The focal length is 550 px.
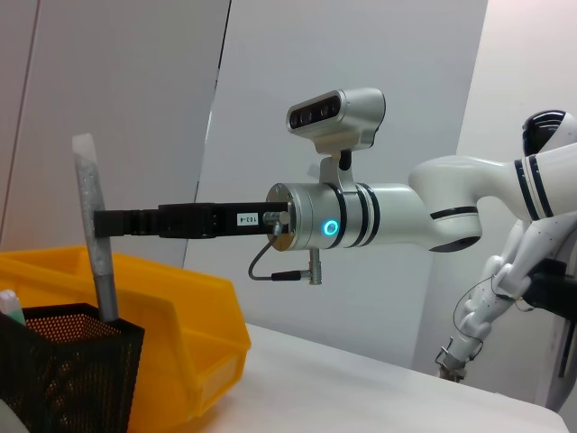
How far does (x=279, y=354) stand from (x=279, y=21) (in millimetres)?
530

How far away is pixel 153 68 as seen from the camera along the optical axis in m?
0.746

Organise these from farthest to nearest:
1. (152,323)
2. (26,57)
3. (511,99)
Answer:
(511,99)
(26,57)
(152,323)

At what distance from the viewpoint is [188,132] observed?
0.871 meters

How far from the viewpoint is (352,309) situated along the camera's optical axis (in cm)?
88.1

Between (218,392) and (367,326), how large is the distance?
0.415 m

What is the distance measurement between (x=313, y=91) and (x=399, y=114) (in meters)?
0.143

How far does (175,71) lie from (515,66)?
6.956ft

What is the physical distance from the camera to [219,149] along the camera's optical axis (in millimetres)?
924

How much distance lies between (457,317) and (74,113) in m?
1.790

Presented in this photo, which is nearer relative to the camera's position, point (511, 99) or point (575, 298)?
point (575, 298)

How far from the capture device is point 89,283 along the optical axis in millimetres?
465

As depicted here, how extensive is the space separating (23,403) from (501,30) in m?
2.626

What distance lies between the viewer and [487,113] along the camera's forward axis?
2.504 metres

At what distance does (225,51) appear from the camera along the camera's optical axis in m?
0.922

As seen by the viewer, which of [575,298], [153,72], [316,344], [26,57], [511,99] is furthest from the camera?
[511,99]

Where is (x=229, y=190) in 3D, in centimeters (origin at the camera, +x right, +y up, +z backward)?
(-8.9, 4.7, -92.1)

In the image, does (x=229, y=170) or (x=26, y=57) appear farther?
(x=229, y=170)

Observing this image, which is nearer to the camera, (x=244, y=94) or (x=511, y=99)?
(x=244, y=94)

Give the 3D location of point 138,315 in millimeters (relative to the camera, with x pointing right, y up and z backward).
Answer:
(-119, -80, -457)

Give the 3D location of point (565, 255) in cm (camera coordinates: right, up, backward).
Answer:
(95.6, -12.5, -187.1)

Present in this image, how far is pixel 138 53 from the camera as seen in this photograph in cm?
70.6

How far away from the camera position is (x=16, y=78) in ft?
1.739
